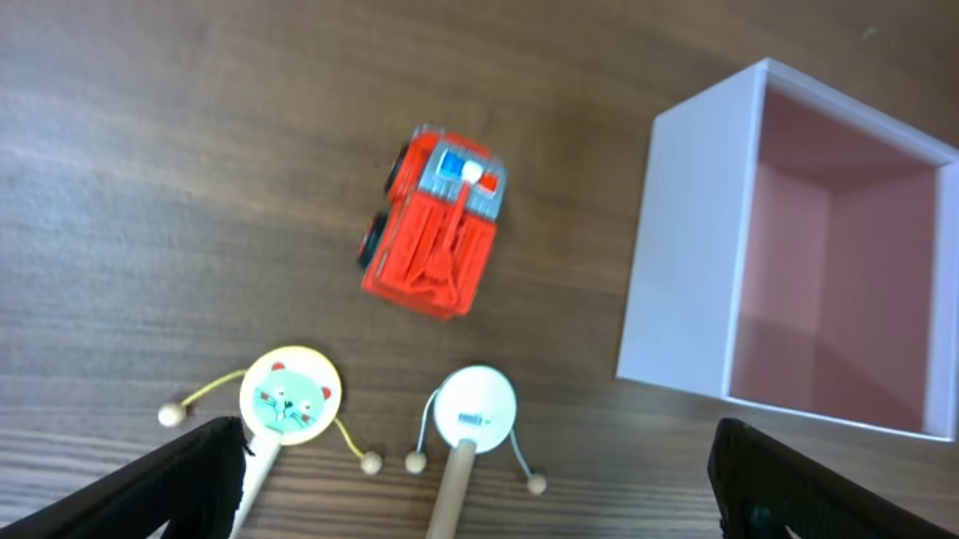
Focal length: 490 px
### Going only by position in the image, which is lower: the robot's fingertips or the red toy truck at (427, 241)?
the robot's fingertips

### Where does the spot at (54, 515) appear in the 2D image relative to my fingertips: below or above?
below

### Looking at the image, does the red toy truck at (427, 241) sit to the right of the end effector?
nope

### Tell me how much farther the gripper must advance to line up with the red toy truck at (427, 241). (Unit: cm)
13.5 centimetres

